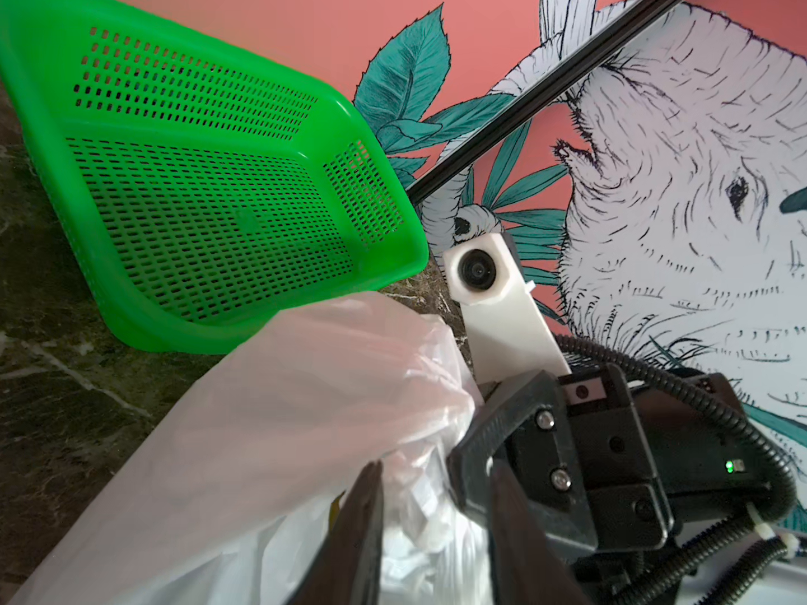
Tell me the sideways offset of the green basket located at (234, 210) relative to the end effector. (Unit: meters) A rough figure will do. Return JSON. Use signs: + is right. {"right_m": -0.21}
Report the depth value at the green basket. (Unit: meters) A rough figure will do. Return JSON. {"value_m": 0.41}
